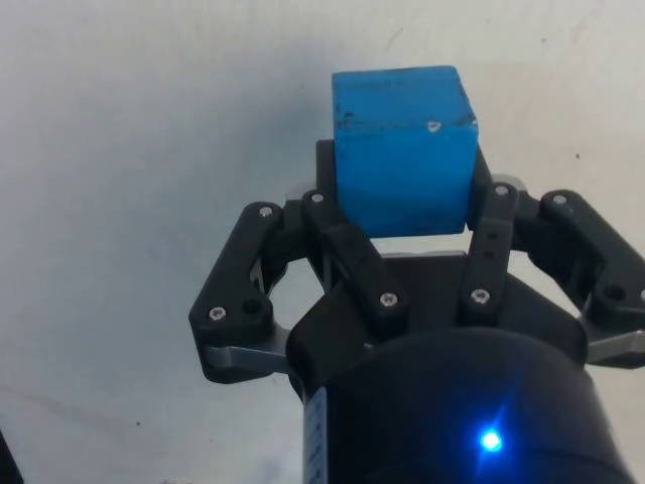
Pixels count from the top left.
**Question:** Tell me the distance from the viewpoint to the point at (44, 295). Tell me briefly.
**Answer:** It's 44.6 cm away.

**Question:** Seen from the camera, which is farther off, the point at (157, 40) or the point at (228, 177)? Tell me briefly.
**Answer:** The point at (228, 177), I'd say.

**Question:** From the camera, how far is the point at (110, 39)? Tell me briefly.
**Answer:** It's 33.4 cm away.

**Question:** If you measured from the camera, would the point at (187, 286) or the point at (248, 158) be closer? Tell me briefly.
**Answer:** The point at (248, 158) is closer.

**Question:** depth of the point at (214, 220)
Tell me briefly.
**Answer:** 40.7 cm from the camera.

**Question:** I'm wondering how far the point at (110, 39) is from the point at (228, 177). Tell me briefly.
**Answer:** 10.2 cm

